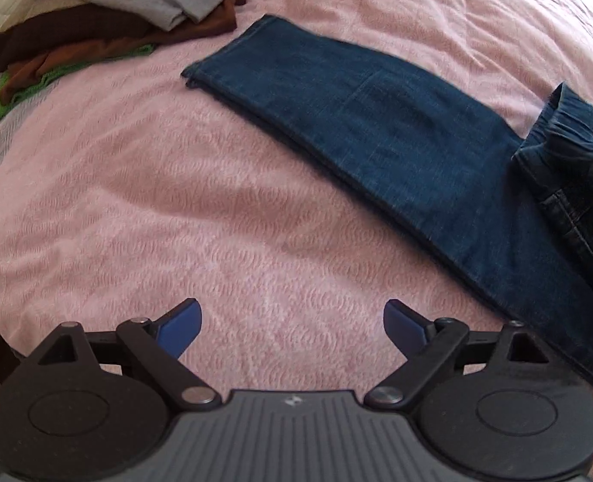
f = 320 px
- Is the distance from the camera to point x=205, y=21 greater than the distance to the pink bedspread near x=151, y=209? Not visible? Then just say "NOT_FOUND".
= yes
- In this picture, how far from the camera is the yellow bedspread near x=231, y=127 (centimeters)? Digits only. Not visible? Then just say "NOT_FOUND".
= NOT_FOUND
